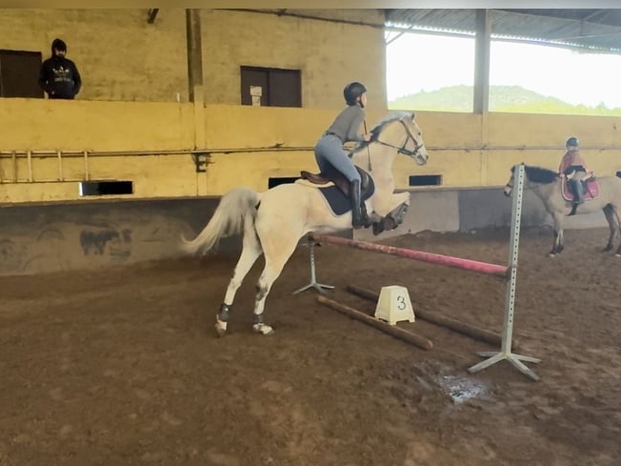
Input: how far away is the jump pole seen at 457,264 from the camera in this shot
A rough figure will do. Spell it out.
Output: Sixteen feet.
